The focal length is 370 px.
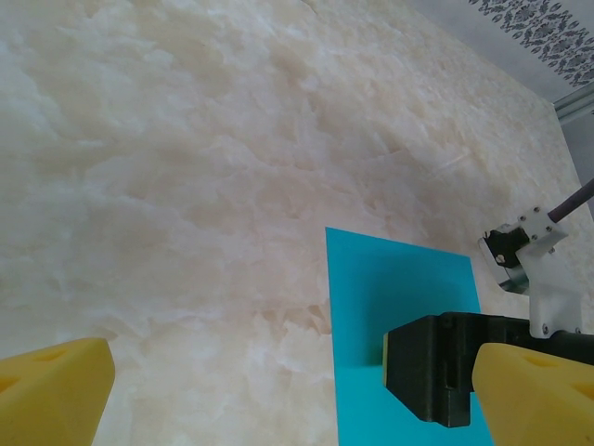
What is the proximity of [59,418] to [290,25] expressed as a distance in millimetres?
356

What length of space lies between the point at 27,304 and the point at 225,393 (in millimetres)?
111

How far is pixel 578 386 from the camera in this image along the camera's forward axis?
0.069 meters

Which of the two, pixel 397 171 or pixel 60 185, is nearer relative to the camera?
pixel 60 185

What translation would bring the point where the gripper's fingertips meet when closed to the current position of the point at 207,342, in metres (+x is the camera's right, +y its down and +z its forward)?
(-0.049, 0.032, 0.115)

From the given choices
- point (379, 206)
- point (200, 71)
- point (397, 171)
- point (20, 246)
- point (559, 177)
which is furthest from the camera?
point (559, 177)

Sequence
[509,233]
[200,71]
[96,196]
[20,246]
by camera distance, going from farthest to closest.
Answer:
[200,71] > [509,233] > [96,196] > [20,246]

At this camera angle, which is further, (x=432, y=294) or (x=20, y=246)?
(x=432, y=294)

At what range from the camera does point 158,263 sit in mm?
208

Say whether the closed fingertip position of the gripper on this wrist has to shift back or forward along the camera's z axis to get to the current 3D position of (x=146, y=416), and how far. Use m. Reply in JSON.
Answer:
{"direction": "forward", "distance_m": 0.087}

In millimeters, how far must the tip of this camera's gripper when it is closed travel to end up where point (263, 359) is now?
140

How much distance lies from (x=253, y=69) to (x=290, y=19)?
3.48 inches

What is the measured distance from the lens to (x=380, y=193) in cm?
33.5

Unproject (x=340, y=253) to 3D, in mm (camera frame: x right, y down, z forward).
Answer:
(38, 21, 285)

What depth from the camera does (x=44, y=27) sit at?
8.50 inches

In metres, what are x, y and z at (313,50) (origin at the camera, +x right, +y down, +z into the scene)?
(0.022, -0.169, 0.350)

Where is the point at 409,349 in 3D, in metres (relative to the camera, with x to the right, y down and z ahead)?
(0.074, 0.077, 0.228)

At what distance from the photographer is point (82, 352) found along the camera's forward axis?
8.3 centimetres

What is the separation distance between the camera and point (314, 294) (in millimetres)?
260

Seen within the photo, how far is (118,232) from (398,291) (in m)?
0.220

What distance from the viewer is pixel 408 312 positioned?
0.306m

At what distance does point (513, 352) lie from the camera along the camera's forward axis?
0.083 meters

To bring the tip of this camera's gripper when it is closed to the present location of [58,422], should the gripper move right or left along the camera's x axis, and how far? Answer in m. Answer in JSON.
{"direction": "left", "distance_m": 0.049}

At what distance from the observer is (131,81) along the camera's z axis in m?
0.236

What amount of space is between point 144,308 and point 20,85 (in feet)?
0.461

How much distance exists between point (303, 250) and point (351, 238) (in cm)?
5.1

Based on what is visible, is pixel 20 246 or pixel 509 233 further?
pixel 509 233
